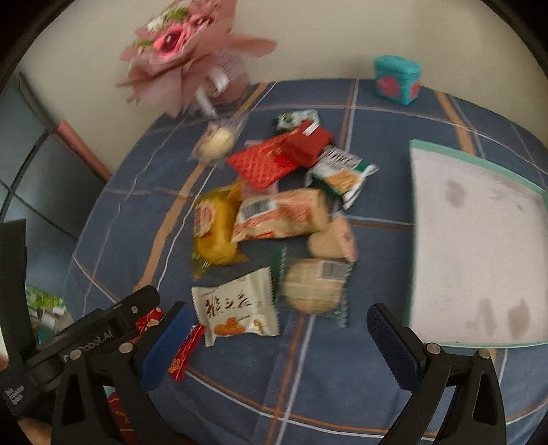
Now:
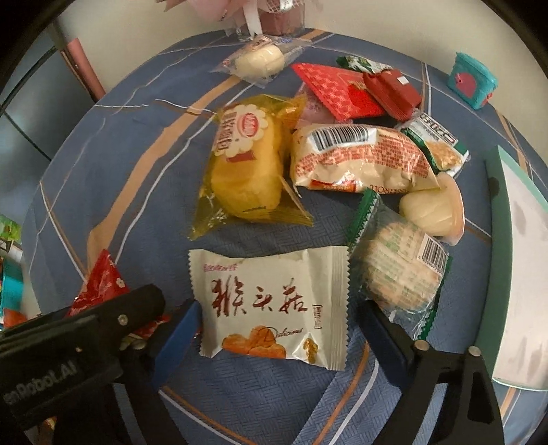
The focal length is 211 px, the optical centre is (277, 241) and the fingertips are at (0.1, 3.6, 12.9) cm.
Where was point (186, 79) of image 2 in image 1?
[172, 164]
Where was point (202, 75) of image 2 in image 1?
[182, 163]
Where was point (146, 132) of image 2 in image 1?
[155, 217]
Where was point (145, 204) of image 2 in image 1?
[166, 266]
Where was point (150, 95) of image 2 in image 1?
[149, 182]
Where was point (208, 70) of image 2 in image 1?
[184, 159]
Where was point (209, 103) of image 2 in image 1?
[191, 188]
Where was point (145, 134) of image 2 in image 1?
[154, 218]
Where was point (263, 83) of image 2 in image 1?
[222, 162]
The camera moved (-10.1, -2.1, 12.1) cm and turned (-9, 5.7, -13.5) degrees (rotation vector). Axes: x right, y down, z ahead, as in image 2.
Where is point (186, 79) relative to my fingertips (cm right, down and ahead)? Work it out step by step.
Match in image 1: (172, 164)
Lens distortion: too large to triangulate
Depth ≈ 17.1 cm
Right of the camera ≈ -10.4 cm
Down from the camera ≈ -18.6 cm
From the fingertips = (right, down, depth) − fingertips = (-10.4, -18.6, 17.1) − (0.1, 3.6, 12.9) = (-10.5, -22.2, 4.2) cm
Between the fingers? no
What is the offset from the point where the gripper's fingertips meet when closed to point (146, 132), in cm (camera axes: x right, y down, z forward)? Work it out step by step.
Match in image 1: (155, 217)
Lens distortion: too large to triangulate
Depth ≈ 13.9 cm
Right of the camera ≈ -11.4 cm
Down from the camera ≈ -9.5 cm
From the fingertips = (right, down, depth) − fingertips = (-11.4, -9.5, 13.9) − (0.1, 3.6, 12.9) = (-11.5, -13.1, 1.0) cm
Between the fingers? no
